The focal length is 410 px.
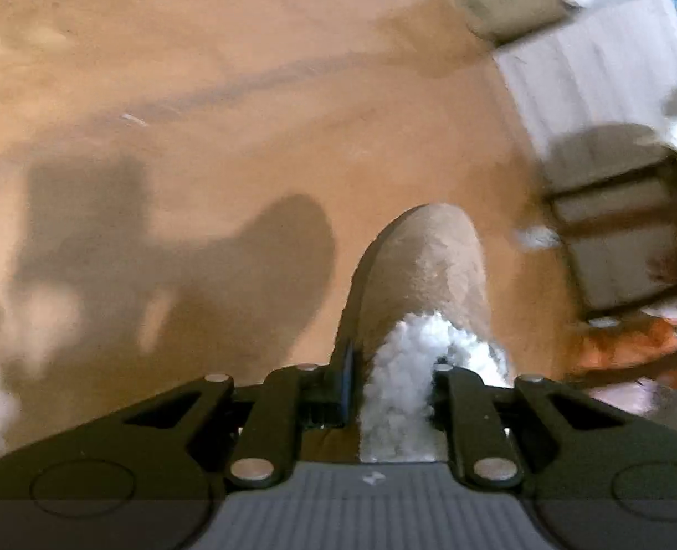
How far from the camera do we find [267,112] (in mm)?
357

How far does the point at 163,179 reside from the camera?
0.279 m

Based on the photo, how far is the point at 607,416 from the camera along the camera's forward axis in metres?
0.068

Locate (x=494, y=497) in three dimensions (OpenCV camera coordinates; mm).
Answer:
(23, 34, 54)

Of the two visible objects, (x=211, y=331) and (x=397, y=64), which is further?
(x=397, y=64)

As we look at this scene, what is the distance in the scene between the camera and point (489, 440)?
6.8cm

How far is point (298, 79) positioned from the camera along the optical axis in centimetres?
39.4

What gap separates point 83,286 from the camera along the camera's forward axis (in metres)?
0.228

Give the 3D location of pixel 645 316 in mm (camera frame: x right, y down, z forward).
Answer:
(880, 125, 959)

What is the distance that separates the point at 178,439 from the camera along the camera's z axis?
6.9cm

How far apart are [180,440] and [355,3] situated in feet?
2.012

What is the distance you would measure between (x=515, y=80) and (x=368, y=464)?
1221 millimetres

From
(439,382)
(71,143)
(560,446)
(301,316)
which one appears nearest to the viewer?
(560,446)

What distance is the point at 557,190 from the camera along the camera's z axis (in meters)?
1.026

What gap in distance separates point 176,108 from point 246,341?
0.187 metres

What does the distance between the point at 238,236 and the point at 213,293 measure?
0.171ft

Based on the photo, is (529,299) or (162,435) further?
(529,299)

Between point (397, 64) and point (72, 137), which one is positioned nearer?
point (72, 137)

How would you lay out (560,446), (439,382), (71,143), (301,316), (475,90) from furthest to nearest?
(475,90), (301,316), (71,143), (439,382), (560,446)

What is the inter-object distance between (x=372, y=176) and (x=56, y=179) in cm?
32.3

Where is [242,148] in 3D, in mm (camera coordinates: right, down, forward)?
(-82, -106, 334)

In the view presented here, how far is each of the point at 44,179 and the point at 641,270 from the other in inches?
50.87

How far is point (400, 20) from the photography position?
1.999ft
